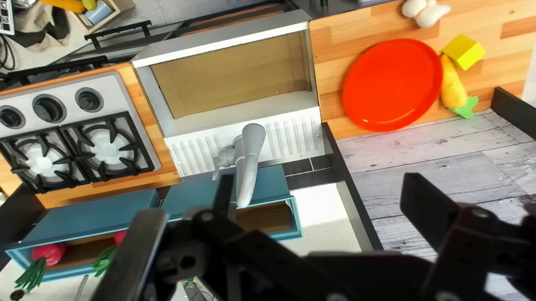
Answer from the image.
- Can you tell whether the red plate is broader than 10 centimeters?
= yep
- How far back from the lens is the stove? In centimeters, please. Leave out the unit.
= 61.4
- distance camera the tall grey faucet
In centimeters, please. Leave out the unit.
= 59.6
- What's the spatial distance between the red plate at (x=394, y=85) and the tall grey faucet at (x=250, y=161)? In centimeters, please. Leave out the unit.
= 31.3
